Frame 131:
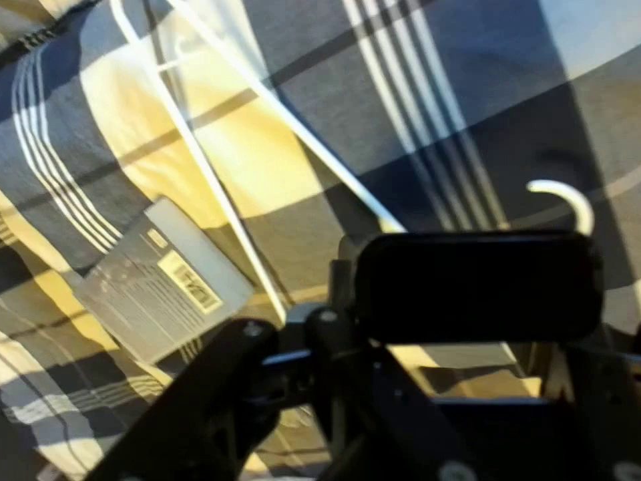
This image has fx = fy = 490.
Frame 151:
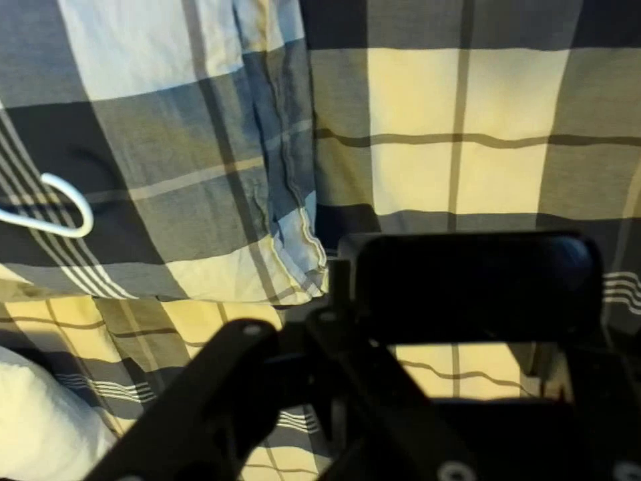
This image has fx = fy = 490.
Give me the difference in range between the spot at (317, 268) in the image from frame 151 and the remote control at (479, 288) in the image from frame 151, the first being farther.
Looks like 373 millimeters.
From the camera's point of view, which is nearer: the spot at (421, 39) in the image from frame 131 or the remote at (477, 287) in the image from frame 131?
The remote at (477, 287) in the image from frame 131 is nearer.
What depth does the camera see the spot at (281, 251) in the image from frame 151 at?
I'd say 452 millimeters.
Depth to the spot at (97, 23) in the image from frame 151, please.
The spot at (97, 23) in the image from frame 151 sits about 316 millimeters away.
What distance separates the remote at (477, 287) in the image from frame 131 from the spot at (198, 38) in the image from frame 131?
About 287 millimeters, straight-line.
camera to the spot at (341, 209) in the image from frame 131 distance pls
Its depth is about 329 millimeters.
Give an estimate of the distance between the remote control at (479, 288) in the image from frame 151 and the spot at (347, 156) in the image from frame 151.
approx 364 millimeters
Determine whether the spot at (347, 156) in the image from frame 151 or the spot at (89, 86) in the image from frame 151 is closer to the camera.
The nearer one is the spot at (89, 86) in the image from frame 151.
